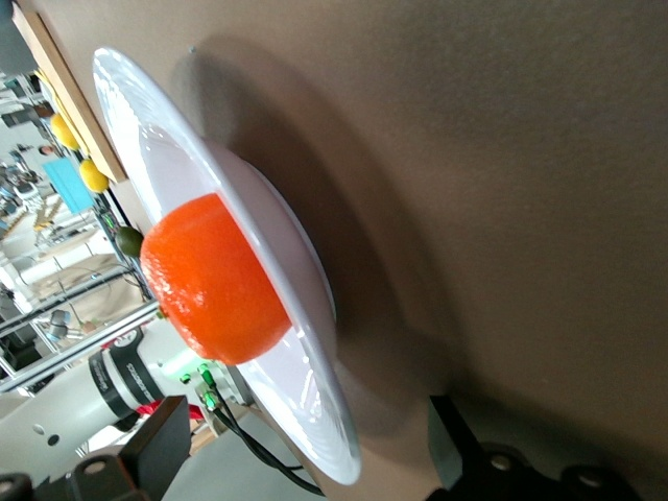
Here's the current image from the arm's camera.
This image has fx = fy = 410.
Input: What up/down adjustment of the end effector, in its own frame, centers it on the orange?
[A] down by 51 mm
[B] up by 51 mm
Output: [B] up by 51 mm
Input: Vertical offset of the plate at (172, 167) w.r.t. gripper axis, tool frame.
[A] up by 98 mm
[B] down by 98 mm
Output: [A] up by 98 mm
Input: How far left or right should I steer the arm to line up with the orange?
[A] right by 37 mm
[B] left by 37 mm
Output: [B] left by 37 mm
Input: distance left right from fingers to the plate?
[A] left by 77 mm
[B] right by 77 mm
Output: [A] left by 77 mm
